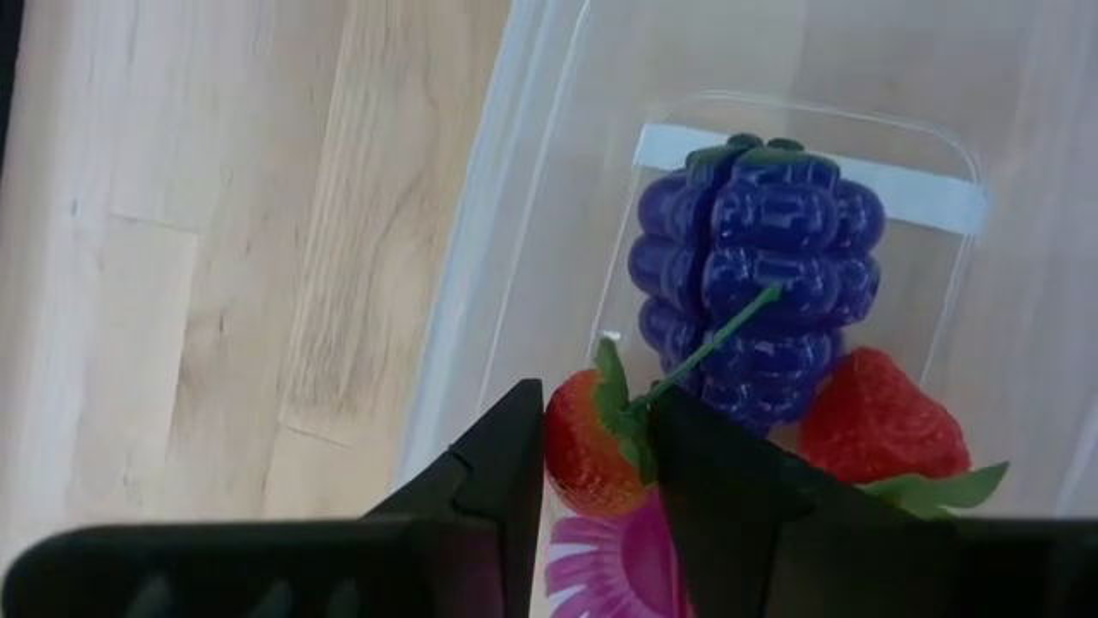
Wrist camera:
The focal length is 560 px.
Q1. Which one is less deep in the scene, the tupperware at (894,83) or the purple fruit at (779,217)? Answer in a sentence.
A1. Out of the tupperware at (894,83) and the purple fruit at (779,217), closest to the camera is the purple fruit.

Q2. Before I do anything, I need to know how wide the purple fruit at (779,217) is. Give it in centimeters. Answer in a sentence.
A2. The span of the purple fruit at (779,217) from edge to edge is 1.1 centimeters.

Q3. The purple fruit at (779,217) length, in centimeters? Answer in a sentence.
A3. From one end to the other, the purple fruit at (779,217) is roughly 2.1 centimeters.

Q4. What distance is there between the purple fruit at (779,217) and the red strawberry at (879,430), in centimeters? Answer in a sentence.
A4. The estimated distance from the red strawberry at (879,430) to the purple fruit at (779,217) is 4.5 centimeters.

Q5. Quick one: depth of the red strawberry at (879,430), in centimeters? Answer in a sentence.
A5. The red strawberry at (879,430) has a depth from the camera of 10.3 centimeters.

